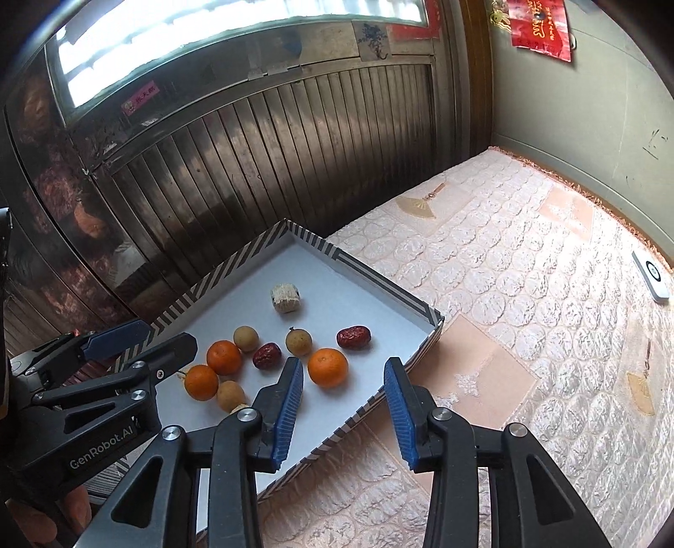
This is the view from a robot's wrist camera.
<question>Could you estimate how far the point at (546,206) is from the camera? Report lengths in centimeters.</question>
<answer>I'd estimate 29.5 cm.</answer>
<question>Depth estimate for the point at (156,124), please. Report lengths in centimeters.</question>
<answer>Its depth is about 19.1 cm.</answer>
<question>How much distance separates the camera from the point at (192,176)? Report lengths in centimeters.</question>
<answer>Approximately 26.8 cm.</answer>
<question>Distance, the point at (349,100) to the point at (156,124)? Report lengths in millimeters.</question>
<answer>It comes to 297 mm.</answer>
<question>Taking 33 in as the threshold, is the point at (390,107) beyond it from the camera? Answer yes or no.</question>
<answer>no</answer>
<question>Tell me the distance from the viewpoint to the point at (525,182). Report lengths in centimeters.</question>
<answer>Roughly 34.3 cm from the viewpoint.</answer>
